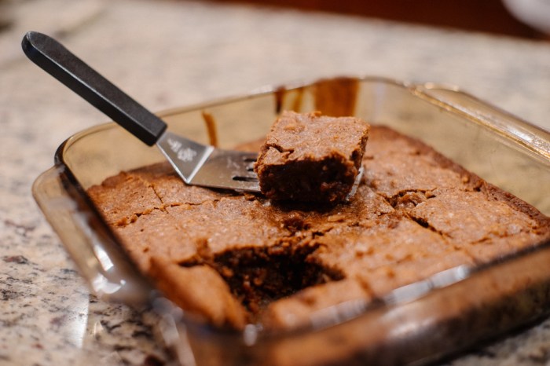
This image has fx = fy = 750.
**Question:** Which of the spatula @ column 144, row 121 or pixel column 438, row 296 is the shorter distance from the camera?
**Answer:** pixel column 438, row 296

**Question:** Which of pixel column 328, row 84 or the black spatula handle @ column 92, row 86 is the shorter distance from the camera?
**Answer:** black spatula handle @ column 92, row 86

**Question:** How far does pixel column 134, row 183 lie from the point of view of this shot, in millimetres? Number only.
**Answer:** 486

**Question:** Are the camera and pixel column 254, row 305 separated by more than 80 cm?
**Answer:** no

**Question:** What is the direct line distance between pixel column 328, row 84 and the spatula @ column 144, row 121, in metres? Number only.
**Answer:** 0.151

